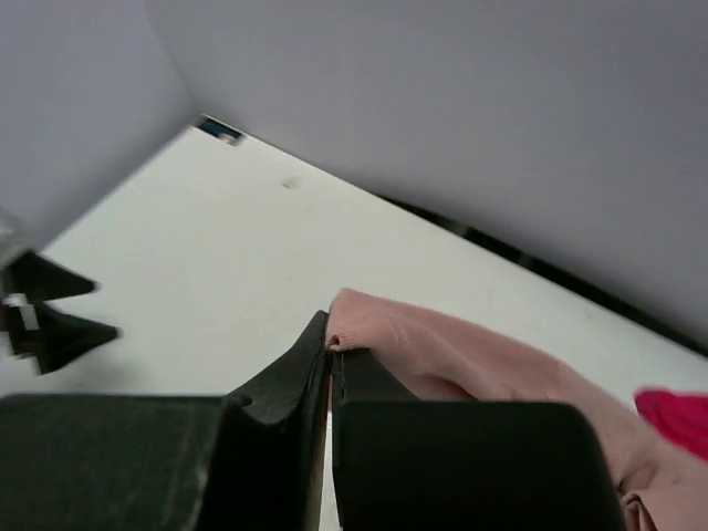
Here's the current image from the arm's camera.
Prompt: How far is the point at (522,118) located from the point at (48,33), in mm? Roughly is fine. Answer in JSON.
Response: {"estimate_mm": 667}

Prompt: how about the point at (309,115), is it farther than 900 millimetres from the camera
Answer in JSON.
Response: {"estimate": false}

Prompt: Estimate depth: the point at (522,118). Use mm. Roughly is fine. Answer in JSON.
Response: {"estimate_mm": 491}

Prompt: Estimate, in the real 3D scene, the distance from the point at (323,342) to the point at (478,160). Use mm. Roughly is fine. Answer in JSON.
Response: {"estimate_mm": 522}

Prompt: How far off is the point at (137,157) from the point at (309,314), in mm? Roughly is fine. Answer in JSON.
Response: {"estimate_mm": 498}

